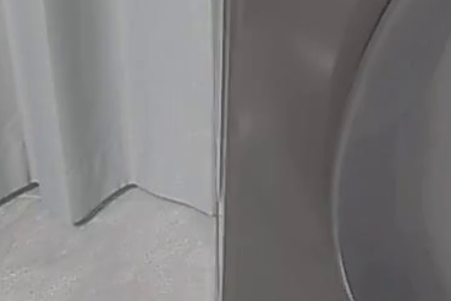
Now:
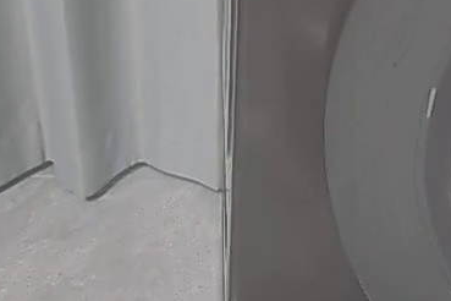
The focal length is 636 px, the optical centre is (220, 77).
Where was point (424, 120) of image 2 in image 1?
[444, 173]
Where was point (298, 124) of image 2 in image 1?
[299, 175]
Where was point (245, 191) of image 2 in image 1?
[237, 247]
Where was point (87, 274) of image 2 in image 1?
out of view
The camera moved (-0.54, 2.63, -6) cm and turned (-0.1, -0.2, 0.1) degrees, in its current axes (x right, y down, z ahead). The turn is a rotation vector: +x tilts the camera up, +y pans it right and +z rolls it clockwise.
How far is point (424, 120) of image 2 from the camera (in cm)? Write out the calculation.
In image 1: (444, 173)
Lens distortion: too large to triangulate
Estimated depth ≈ 41.9 cm
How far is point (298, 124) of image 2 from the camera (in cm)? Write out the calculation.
In image 1: (299, 175)
Lens distortion: small
Corrected for the turn = (299, 175) rotated by (0.1, 0.2, -0.1) degrees = (301, 174)
Shift in y = 174 - 124 = 50 px
Pixels from centre = 174 - 77 = 97 px
Depth = (focal length · move down - pixels from centre · move ahead) / shift = (636 · 2.63 - 97 · (-6)) / 50 = (1672.68 - (-582)) / 50 = 2254.68 / 50 = 45.1 cm
